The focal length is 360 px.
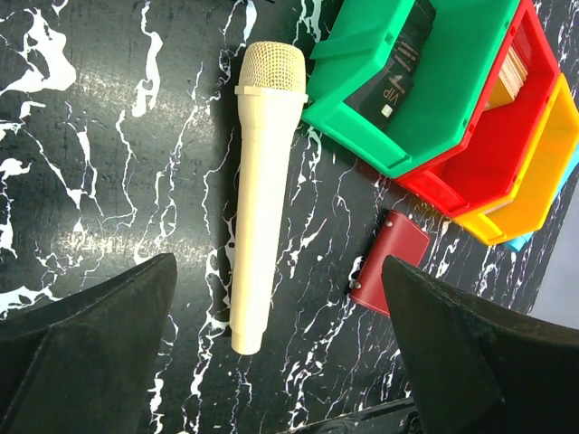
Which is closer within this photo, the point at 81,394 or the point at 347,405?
the point at 81,394

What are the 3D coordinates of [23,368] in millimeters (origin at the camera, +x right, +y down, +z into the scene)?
(-45, 26, 61)

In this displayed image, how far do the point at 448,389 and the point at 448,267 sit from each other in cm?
43.8

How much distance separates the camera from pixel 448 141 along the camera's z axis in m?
0.287

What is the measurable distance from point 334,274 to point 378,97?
173mm

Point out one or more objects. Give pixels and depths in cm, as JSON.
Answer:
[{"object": "dark card", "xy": [397, 77], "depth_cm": 31.2}, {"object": "green bin", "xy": [367, 136], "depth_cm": 27.9}]

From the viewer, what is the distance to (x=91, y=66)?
0.202 m

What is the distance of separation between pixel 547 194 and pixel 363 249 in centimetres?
25.9

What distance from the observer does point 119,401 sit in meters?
0.098

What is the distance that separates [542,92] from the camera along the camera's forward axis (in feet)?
1.185

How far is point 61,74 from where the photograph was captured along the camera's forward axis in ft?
0.640

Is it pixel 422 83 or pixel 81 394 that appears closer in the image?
pixel 81 394

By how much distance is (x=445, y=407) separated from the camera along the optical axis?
0.092 meters

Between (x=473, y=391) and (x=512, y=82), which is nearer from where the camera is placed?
(x=473, y=391)

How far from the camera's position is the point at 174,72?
0.747ft

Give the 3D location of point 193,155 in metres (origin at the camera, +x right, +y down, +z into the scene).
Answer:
(-0.063, -0.046, 0.249)

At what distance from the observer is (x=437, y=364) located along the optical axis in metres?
0.097

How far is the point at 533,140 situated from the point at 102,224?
0.408 meters
